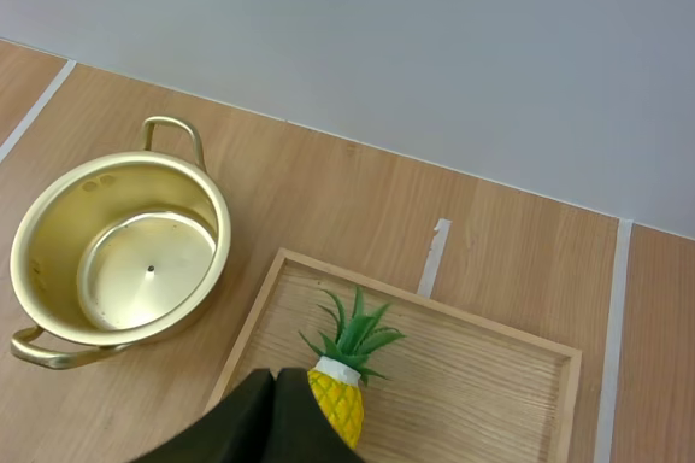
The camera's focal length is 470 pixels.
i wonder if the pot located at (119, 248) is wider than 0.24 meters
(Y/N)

N

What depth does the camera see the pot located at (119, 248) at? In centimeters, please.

about 42.4 centimeters

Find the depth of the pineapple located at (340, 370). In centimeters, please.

about 32.5 centimeters

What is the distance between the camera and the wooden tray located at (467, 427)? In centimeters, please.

about 35.8 centimeters

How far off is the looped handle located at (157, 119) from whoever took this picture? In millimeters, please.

about 377 millimeters

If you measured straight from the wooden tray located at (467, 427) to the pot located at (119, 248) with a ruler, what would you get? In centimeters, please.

about 33.5 centimeters

